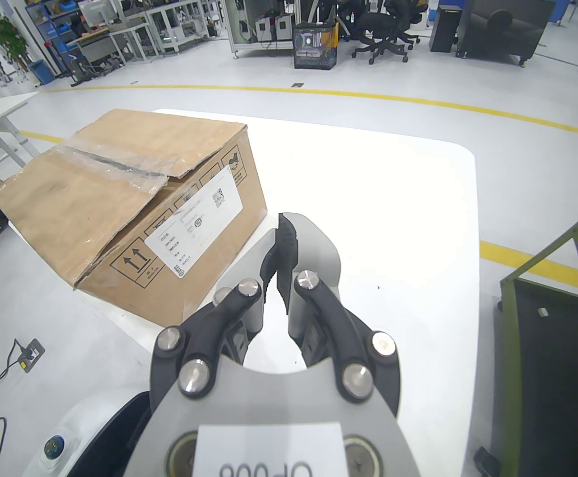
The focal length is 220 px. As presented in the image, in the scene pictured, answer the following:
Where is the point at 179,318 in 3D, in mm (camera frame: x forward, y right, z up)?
(281, -129, -112)

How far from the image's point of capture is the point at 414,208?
0.361m

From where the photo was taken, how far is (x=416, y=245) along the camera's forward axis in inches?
12.58

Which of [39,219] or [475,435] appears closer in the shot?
[39,219]

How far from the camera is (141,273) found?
211mm

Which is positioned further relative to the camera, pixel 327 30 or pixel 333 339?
pixel 327 30

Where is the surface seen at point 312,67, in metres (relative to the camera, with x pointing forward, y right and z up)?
(2.536, 0.410, 1.995)

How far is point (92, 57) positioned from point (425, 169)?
20.705 ft

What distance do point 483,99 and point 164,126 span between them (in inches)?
103.95

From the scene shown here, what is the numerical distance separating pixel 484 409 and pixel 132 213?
1062mm

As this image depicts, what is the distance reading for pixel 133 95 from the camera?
9.336 ft

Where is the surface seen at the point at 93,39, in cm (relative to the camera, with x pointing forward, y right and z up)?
(383.4, -361.2, 378.4)

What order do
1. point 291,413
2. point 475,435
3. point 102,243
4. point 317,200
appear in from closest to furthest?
point 291,413 → point 102,243 → point 317,200 → point 475,435

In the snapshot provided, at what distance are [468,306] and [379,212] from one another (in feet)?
0.592

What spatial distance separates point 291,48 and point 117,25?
3.671m

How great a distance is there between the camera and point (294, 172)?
0.457m

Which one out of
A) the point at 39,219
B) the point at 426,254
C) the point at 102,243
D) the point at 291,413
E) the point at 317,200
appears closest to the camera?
the point at 291,413

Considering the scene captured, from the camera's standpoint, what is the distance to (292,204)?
40.2cm

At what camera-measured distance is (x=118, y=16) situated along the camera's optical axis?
387.2 cm

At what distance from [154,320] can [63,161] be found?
0.848ft

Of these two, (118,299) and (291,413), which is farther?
(118,299)

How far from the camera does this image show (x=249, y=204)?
1.099 feet

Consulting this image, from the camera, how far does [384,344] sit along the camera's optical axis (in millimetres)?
69
